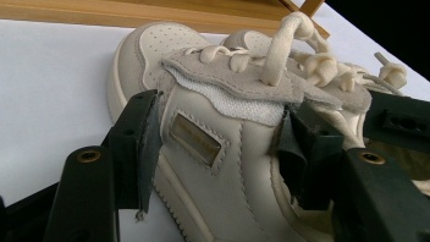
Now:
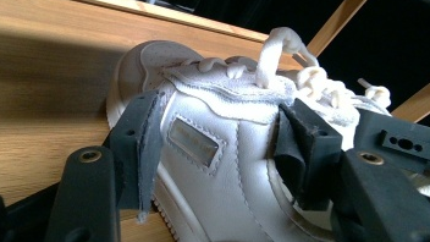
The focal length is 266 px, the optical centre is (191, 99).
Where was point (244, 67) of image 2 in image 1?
moved
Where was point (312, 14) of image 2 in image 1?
out of view
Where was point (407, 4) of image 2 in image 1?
out of view
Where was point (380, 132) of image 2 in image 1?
moved
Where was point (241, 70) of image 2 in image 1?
moved
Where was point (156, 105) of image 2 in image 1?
moved
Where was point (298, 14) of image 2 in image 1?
out of view
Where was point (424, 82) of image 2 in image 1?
out of view
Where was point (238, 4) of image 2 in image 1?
out of view
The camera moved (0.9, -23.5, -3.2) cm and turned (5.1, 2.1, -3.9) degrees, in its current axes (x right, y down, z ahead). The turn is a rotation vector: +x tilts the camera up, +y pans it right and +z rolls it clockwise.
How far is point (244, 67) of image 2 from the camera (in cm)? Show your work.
In image 1: it moved, so can't triangulate
Depth by eye ≈ 9.9 cm
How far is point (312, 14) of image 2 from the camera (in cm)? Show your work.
In image 1: out of view, so can't triangulate
Depth by eye ≈ 123.4 cm
